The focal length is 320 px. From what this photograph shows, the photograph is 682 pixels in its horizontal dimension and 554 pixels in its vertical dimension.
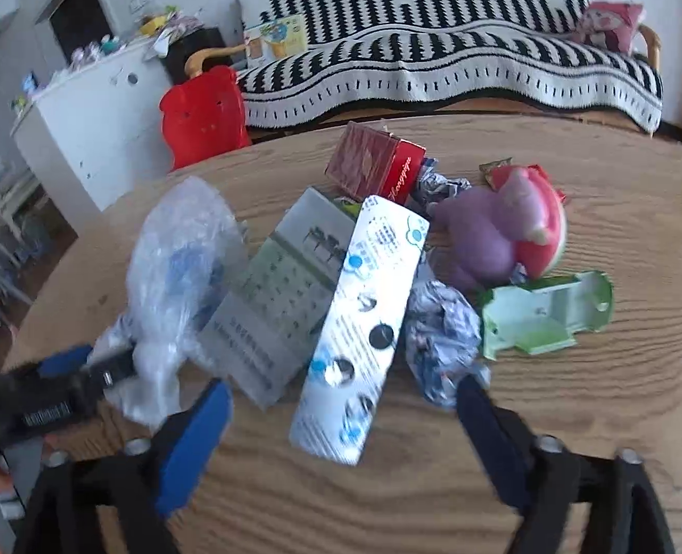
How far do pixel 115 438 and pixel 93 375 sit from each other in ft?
0.27

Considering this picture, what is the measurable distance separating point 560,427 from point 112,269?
444 mm

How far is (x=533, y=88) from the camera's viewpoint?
643 millimetres

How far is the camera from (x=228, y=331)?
0.16 m

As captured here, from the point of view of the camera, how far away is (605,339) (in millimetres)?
129

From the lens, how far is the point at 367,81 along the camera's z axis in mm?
786

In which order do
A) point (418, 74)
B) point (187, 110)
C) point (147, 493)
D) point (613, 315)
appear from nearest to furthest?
1. point (147, 493)
2. point (613, 315)
3. point (418, 74)
4. point (187, 110)

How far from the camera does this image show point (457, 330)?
0.12m

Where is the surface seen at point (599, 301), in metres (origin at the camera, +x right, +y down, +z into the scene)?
(0.129, 0.010, 0.120)

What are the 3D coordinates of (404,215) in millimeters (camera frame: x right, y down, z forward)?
(27, -26, 132)

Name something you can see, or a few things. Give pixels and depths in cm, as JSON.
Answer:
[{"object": "long white-and-blue box", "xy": [367, 321], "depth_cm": 12.3}, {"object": "crumpled wrapper", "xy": [445, 337], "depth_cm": 12.3}, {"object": "grey-green carton", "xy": [279, 290], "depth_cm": 15.0}, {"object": "purple-and-watermelon toy", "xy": [502, 228], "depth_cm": 13.4}, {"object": "green opened carton", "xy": [543, 316], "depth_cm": 13.1}, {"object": "red box", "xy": [377, 161], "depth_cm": 21.2}]

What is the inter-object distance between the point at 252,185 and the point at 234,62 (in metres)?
1.31

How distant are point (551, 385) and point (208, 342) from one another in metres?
0.18

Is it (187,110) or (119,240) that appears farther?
(187,110)

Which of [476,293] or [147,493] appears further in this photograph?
[476,293]

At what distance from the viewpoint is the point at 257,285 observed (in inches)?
6.01

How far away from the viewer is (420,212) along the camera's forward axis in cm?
22.2

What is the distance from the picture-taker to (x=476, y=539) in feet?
0.29
